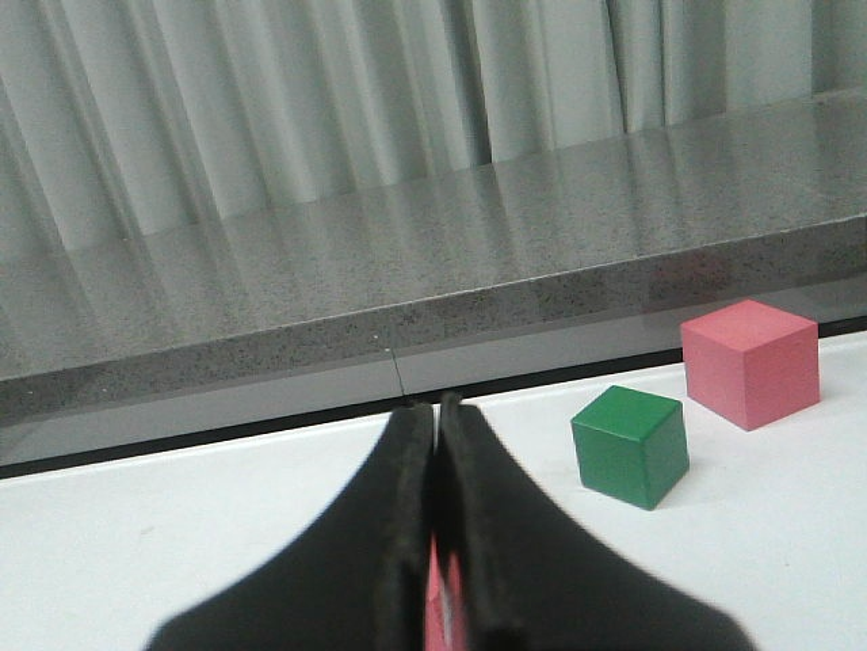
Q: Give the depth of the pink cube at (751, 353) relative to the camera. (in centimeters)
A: 42.9 cm.
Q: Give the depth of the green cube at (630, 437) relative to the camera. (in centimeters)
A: 38.6 cm.
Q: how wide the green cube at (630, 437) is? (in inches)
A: 2.9 in.
